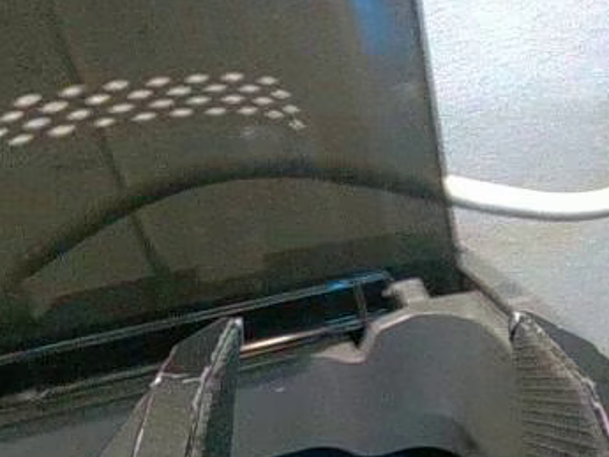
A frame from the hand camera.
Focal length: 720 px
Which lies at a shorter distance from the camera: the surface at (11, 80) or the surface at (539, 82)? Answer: The surface at (11, 80).
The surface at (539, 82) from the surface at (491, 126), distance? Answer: 4.9cm.
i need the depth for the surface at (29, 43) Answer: 36.1cm.
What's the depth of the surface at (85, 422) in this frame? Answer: 39.5cm.
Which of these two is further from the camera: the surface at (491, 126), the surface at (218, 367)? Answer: The surface at (491, 126).
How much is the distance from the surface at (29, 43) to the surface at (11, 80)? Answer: 2.1cm.
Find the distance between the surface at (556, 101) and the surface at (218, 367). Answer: 52.6cm.
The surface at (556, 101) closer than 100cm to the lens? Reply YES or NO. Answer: YES.
